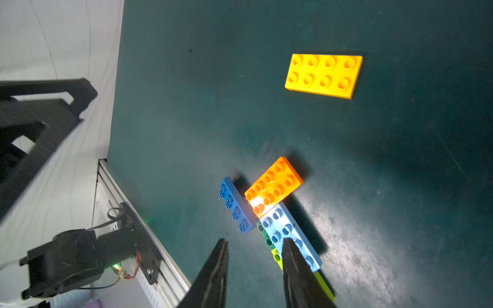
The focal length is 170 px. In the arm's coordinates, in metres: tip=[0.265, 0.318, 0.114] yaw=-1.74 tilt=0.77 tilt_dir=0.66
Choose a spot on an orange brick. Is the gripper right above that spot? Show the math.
Orange brick: pixel (280, 181)
Going straight down, the gripper lands at: (306, 207)
Offset right in the picture ≈ -0.022 m
Offset up in the picture ≈ 0.025 m
Picture right, in the arm's axes = (cos(yaw), sin(yaw)) = (cos(-1.74), sin(-1.74)) = (-0.168, -0.986)
Picture up, in the arm's axes = (-sin(yaw), cos(yaw)) = (0.986, -0.168)
Move = offset right × picture right + offset up × picture up = -0.022 × (-0.168, -0.986) + 0.025 × (0.986, -0.168) = (0.028, 0.017) m
New position = tip + move = (0.265, 0.318) + (0.028, 0.017) = (0.293, 0.335) m
Distance to move = √(0.028² + 0.017²) = 0.033 m
Lined up (within 0.02 m)? 0.033 ≥ 0.02, so no
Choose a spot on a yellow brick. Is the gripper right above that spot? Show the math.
Yellow brick: pixel (319, 74)
Going straight down, the gripper lands at: (306, 207)
Offset right in the picture ≈ 0.015 m
Offset up in the picture ≈ 0.123 m
Picture right, in the arm's axes = (cos(yaw), sin(yaw)) = (cos(-1.74), sin(-1.74)) = (-0.168, -0.986)
Picture up, in the arm's axes = (-sin(yaw), cos(yaw)) = (0.986, -0.168)
Move = offset right × picture right + offset up × picture up = 0.015 × (-0.168, -0.986) + 0.123 × (0.986, -0.168) = (0.119, -0.035) m
New position = tip + move = (0.265, 0.318) + (0.119, -0.035) = (0.384, 0.283) m
Distance to move = √(0.119² + (-0.035)²) = 0.124 m
Lined up (within 0.02 m)? 0.124 ≥ 0.02, so no
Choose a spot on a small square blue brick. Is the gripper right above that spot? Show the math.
Small square blue brick: pixel (244, 215)
Going straight down, the gripper lands at: (306, 207)
Offset right in the picture ≈ -0.065 m
Offset up in the picture ≈ -0.015 m
Picture right, in the arm's axes = (cos(yaw), sin(yaw)) = (cos(-1.74), sin(-1.74)) = (-0.168, -0.986)
Picture up, in the arm's axes = (-sin(yaw), cos(yaw)) = (0.986, -0.168)
Move = offset right × picture right + offset up × picture up = -0.065 × (-0.168, -0.986) + (-0.015) × (0.986, -0.168) = (-0.004, 0.067) m
New position = tip + move = (0.265, 0.318) + (-0.004, 0.067) = (0.261, 0.385) m
Distance to move = √((-0.004)² + 0.067²) = 0.067 m
Lined up (within 0.02 m)? 0.067 ≥ 0.02, so no
